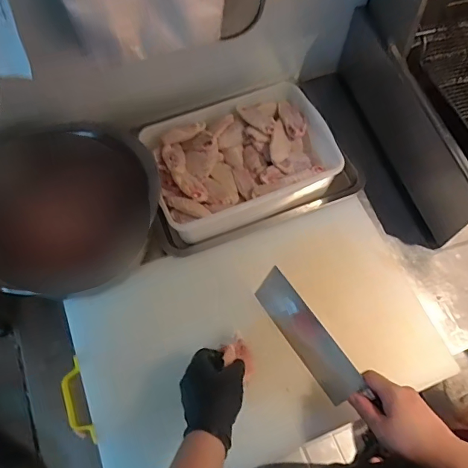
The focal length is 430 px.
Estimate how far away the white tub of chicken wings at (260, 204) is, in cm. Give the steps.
Opposite edges: (159, 203), (337, 143)
Actual size ~ 33.4 cm
Apparent size = sqrt((337 - 159)**2 + (203 - 143)**2) = 188 px
Distance = focal length * actual size / apparent size = 430 * 33.4 / 188 = 76.4 cm
